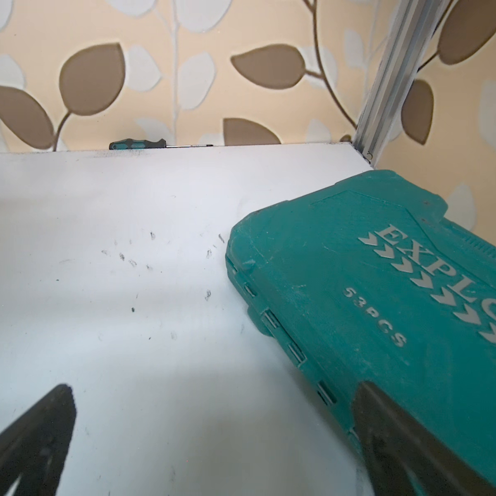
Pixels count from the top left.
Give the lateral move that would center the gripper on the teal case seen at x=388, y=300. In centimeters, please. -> 10.8cm right
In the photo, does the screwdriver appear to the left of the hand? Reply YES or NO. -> YES
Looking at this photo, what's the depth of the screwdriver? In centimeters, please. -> 43.8cm
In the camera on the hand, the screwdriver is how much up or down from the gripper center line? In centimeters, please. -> 2.4cm up
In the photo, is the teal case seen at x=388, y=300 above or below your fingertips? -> above
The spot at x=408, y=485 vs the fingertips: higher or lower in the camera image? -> lower
